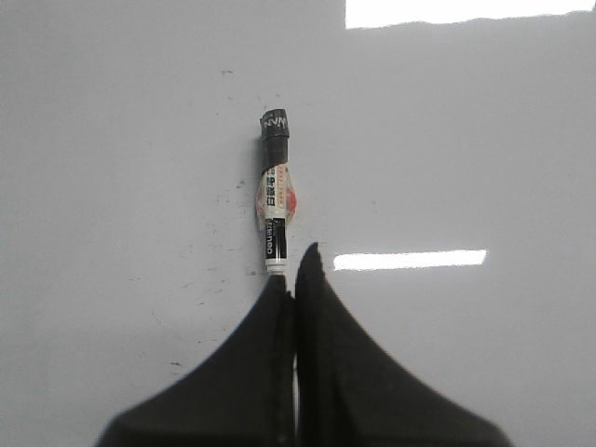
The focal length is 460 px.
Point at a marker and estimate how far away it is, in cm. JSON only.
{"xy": [276, 197], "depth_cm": 31.8}
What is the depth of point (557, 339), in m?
0.321
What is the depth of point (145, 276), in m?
0.334
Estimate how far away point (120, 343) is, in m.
0.326
